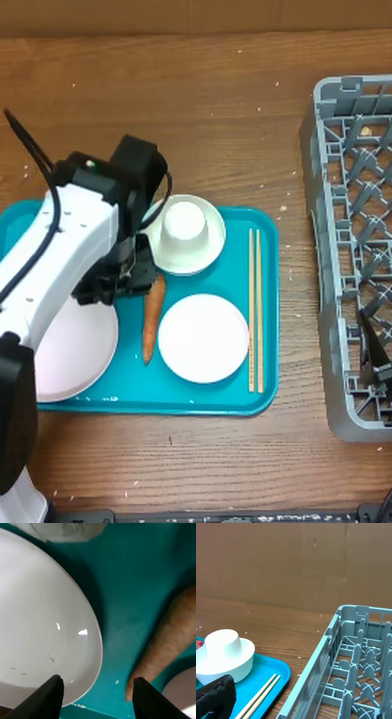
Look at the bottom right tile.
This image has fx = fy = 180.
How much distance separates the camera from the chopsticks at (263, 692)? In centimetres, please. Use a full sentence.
Relative to the camera, the chopsticks at (263, 692) sits at a depth of 31.9 cm.

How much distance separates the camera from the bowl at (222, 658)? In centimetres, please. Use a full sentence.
Relative to the camera, the bowl at (222, 658) sits at a depth of 31.9 cm.

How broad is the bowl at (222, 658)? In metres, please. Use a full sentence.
Width-wise, the bowl at (222, 658) comes in at 0.094 m.

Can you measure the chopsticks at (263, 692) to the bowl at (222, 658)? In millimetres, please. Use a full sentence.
A straight line from the chopsticks at (263, 692) to the bowl at (222, 658) would be 96 mm long.

